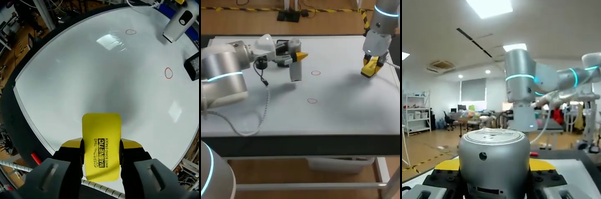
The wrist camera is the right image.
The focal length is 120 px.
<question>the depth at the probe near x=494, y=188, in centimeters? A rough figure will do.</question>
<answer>The depth is 6 centimeters.</answer>
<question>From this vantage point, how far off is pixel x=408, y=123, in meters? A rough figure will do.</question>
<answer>3.46 meters.</answer>
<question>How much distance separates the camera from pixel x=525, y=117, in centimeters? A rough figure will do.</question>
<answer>It's roughly 34 centimeters from the lens.</answer>
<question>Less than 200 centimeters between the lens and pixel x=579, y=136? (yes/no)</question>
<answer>no</answer>
